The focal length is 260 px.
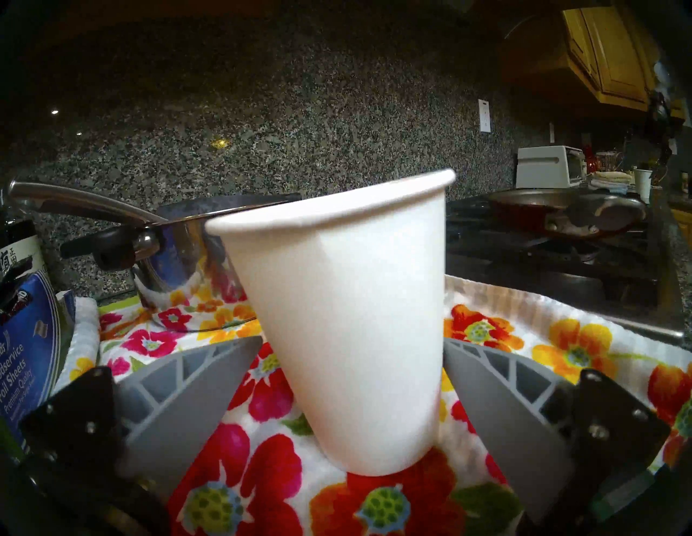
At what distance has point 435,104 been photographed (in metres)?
0.70

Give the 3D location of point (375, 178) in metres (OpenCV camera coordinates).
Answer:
(0.075, -0.221, 0.635)

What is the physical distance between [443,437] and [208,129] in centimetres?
52.0

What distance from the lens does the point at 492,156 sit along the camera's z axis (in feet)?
3.01

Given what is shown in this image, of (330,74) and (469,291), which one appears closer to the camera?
(469,291)

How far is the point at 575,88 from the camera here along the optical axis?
2.800ft

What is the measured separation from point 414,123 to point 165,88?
1.906 feet

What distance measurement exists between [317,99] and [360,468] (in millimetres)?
602

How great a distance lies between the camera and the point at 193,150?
410 millimetres

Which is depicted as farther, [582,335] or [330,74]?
[330,74]

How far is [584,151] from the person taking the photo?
4.994 feet

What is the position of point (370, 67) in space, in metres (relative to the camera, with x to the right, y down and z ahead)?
(0.060, -0.474, 0.566)

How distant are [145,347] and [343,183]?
492 millimetres

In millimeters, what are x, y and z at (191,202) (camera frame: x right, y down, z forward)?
(-139, -61, 225)

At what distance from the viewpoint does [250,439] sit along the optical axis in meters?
0.12

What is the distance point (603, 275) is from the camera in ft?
0.60

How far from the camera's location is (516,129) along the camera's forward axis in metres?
0.99

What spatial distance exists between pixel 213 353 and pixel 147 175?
0.44 m

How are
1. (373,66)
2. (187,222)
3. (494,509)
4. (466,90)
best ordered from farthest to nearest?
(466,90), (373,66), (187,222), (494,509)

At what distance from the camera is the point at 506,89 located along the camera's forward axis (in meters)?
0.91

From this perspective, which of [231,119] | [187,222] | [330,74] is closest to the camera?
[187,222]

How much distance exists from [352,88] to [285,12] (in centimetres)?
21.1

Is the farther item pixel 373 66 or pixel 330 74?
pixel 373 66
